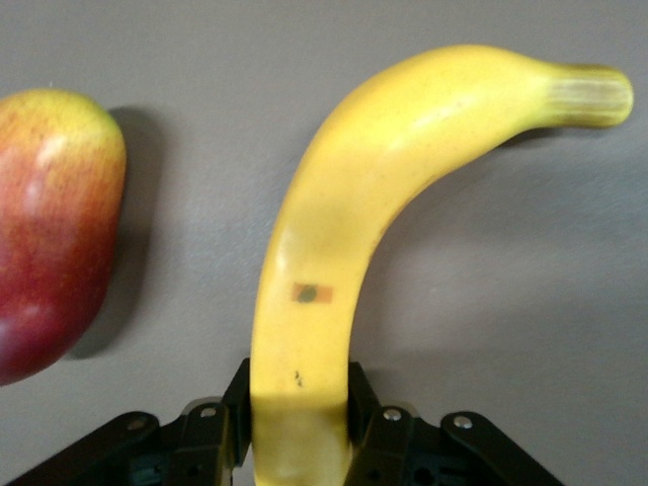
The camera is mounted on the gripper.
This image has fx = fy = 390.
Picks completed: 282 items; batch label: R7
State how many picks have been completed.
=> 282 items
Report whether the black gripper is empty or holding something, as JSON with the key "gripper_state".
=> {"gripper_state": "holding something"}
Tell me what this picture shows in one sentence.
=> A yellow banana sits between the black jaws of a gripper, with a red and yellow mango-like fruit at the left edge, over a plain grey surface.
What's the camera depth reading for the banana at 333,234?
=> 113 mm
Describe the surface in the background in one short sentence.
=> It is a plain grey surface.
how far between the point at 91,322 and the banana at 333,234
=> 119 mm
